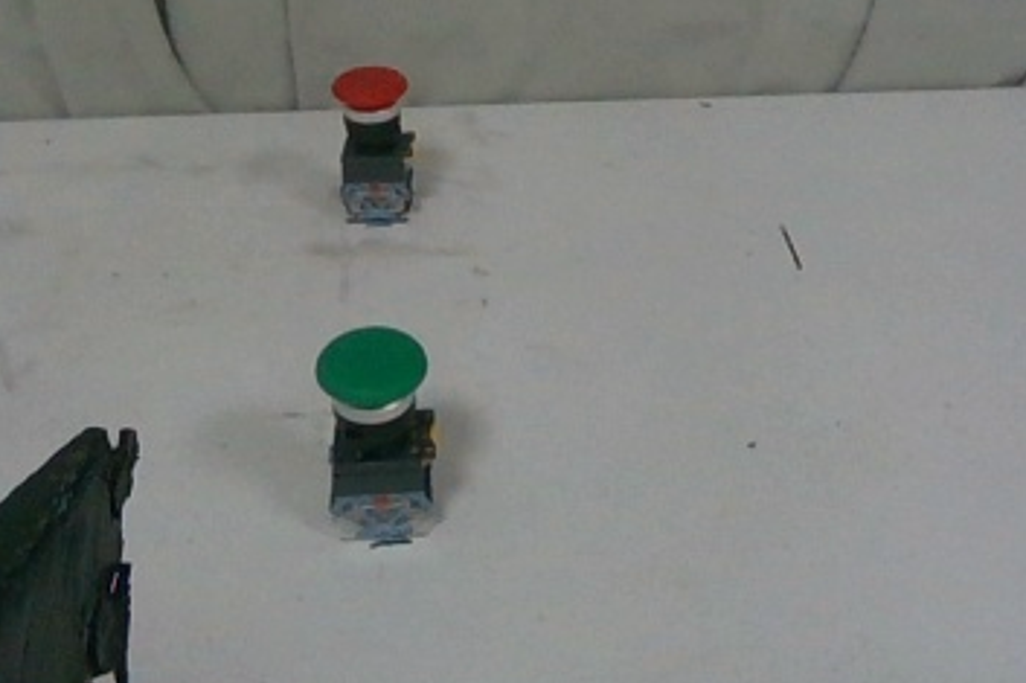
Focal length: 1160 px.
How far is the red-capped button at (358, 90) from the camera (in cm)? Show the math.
Physical size ~ 3.7 cm
Opposite edges: (332, 90), (405, 90)
Size in the image = 405 - 332 = 73 px
Distance = focal length * physical size / size in the image = 1160 * 3.7 / 73 = 58.8 cm
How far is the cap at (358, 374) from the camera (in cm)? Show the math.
Physical size ~ 3.6 cm
Opposite edges: (318, 374), (422, 374)
Size in the image = 422 - 318 = 104 px
Distance = focal length * physical size / size in the image = 1160 * 3.6 / 104 = 40.2 cm
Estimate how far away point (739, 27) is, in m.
0.689
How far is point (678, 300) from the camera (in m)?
0.552
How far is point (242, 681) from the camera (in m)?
0.382
